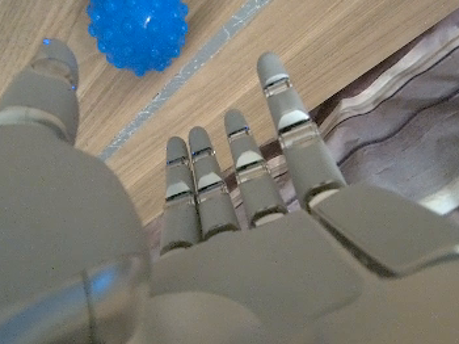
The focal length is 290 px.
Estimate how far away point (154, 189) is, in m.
0.511
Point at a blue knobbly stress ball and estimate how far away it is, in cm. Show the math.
Pixel: (137, 9)
Endpoints: (89, 17), (184, 17)
Span in the image = 184 - 89 = 95 px
True span: about 5.4 cm
Distance = focal length * true span / span in the image = 290 * 5.4 / 95 = 16.5 cm
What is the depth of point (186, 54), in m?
0.271
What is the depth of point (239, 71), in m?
0.322
